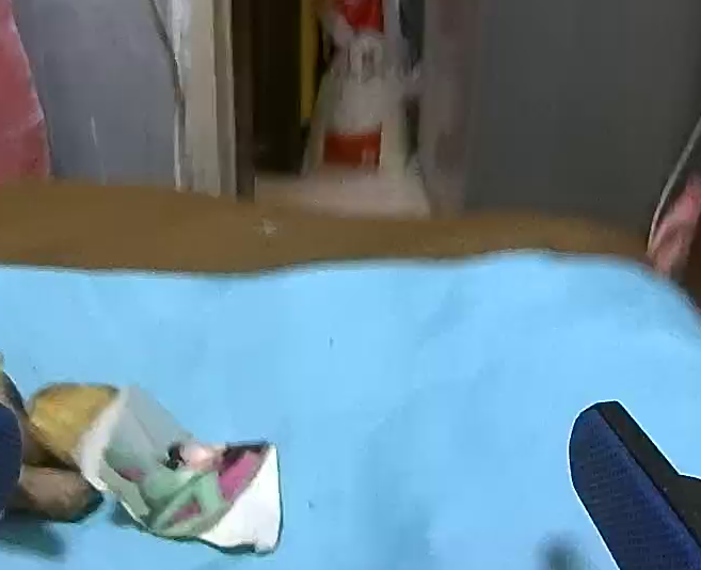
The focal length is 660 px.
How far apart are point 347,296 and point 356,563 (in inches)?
4.32

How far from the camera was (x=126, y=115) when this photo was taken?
27.05 inches

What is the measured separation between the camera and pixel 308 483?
0.186 meters

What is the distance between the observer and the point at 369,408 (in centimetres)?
20.7

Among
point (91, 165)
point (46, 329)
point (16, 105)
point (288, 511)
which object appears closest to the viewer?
point (288, 511)

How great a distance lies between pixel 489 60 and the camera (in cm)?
101.5

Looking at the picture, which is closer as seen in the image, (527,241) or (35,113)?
(527,241)

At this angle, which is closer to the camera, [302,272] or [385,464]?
[385,464]

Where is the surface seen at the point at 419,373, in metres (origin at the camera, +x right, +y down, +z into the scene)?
(0.023, 0.029, 0.213)

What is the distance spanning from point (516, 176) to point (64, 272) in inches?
38.90

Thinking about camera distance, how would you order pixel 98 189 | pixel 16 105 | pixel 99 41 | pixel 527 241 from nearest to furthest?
1. pixel 527 241
2. pixel 98 189
3. pixel 16 105
4. pixel 99 41

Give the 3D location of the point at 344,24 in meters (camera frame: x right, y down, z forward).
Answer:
(-0.008, -0.621, 1.486)

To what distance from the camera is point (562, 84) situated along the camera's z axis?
1.031 m

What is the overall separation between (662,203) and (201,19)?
0.879 metres

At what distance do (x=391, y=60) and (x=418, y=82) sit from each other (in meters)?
0.088

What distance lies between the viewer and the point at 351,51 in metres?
1.514

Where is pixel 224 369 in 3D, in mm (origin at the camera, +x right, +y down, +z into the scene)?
(-43, 30, 224)

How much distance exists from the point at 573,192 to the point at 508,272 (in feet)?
3.203

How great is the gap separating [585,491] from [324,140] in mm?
1578

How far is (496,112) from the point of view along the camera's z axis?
106.8 cm

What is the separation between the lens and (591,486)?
109 millimetres

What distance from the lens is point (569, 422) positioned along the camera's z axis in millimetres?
177

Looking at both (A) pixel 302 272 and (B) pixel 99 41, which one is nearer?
(A) pixel 302 272
